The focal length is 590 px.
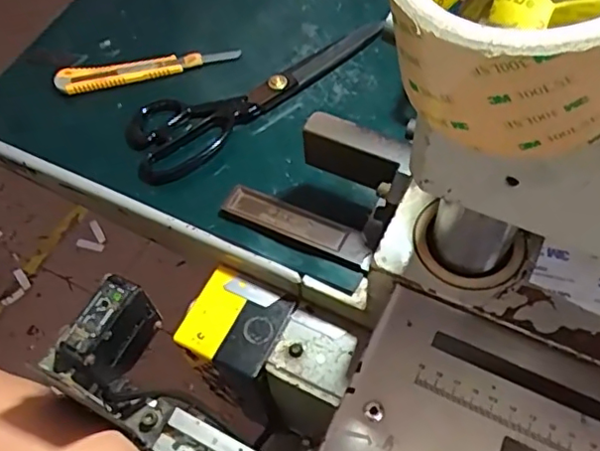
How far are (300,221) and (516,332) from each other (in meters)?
0.18

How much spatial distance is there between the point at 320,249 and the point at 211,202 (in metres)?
0.10

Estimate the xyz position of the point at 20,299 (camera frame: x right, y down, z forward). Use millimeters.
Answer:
(-727, 192, 1519)

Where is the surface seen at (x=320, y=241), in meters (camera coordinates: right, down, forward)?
(0.015, 0.012, 0.434)

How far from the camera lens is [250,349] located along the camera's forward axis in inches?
16.94

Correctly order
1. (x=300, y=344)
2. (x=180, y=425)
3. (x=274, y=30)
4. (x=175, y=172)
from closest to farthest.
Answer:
(x=180, y=425), (x=300, y=344), (x=175, y=172), (x=274, y=30)

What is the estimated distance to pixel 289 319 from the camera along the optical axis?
0.44 meters

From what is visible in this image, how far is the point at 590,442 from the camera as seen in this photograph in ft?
0.96

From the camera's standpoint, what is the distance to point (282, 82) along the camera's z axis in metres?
0.49

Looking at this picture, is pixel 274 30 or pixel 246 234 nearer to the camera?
pixel 246 234

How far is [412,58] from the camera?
195mm

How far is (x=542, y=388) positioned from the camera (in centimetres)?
30.9

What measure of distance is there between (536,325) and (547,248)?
50 millimetres

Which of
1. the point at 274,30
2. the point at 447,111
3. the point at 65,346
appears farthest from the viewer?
the point at 274,30

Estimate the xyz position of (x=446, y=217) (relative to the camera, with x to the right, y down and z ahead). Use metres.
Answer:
(0.084, -0.005, 0.336)

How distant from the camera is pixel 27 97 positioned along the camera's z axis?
0.60 meters

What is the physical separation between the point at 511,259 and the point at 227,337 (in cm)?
20.7

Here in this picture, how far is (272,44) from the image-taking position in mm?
545

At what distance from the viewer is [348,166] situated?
0.40 metres

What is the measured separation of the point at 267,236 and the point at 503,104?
28.3 centimetres

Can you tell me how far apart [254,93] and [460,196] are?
27.3 centimetres

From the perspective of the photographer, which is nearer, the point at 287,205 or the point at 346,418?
the point at 346,418

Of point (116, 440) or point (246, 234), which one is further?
point (246, 234)
